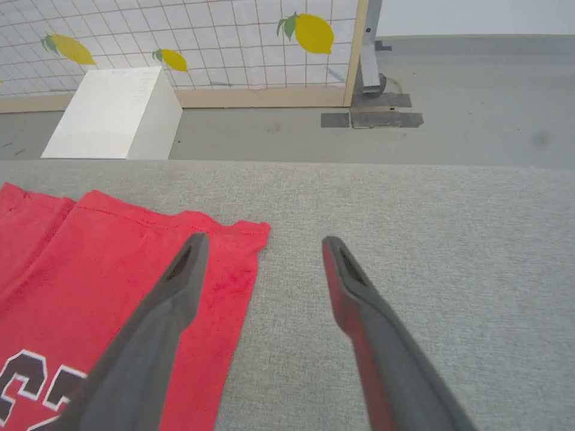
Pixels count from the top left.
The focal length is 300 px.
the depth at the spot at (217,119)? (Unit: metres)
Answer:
0.830 m
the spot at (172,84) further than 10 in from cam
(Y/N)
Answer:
Y
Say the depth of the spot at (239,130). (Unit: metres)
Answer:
0.805 m
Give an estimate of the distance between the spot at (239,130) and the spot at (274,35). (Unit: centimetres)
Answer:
25.3 cm
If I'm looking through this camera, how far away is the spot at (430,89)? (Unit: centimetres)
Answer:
82.8 cm
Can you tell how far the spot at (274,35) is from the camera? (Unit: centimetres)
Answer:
63.6 cm
